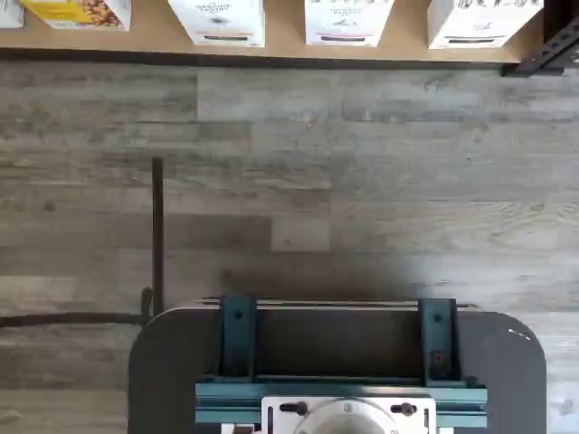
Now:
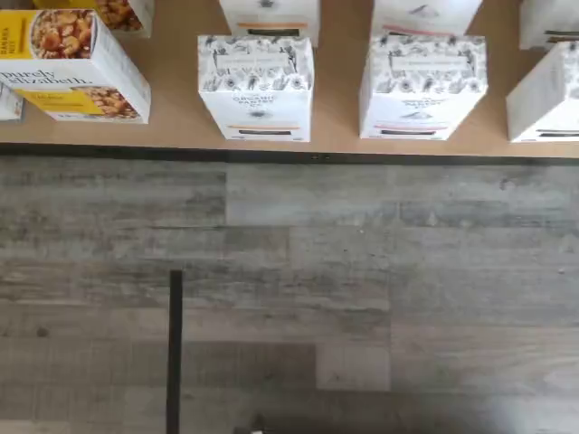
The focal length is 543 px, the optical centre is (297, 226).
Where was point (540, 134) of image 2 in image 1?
[448, 40]
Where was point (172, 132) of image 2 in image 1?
[149, 38]
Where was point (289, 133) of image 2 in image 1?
[246, 39]
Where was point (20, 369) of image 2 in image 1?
[33, 236]
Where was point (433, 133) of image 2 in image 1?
[363, 39]
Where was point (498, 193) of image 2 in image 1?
[422, 93]
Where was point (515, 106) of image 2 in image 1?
[430, 16]
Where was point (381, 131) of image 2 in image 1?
[321, 37]
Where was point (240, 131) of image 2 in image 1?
[205, 37]
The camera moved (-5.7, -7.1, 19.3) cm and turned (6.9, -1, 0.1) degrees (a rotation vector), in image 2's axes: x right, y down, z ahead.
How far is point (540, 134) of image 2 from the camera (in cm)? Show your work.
In image 1: (448, 40)
Lens distortion: small
Without the rotation = (448, 40) rotated by (-6.9, 1, -0.1) degrees = (453, 110)
Disparity in x = 453 - 540 = -87 px
Pixels from centre = 453 - 297 = 156 px
Depth = (focal length * move right - pixels from centre * move ahead) / disparity = (543 * (-5.7) - 156 * 19.3) / (-87) = (-3095.1 - 3010.8) / (-87) = -6105.9 / (-87) = 70.2 cm
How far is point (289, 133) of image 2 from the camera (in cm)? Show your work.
In image 1: (246, 39)
Lens distortion: small
Without the rotation = (246, 39) rotated by (-6.9, 1, -0.1) degrees = (257, 110)
Disparity in x = 257 - 289 = -32 px
Pixels from centre = 257 - 297 = -40 px
Depth = (focal length * move right - pixels from centre * move ahead) / disparity = (543 * (-5.7) - (-40) * 19.3) / (-32) = (-3095.1 - (-772)) / (-32) = -2323.1 / (-32) = 72.6 cm
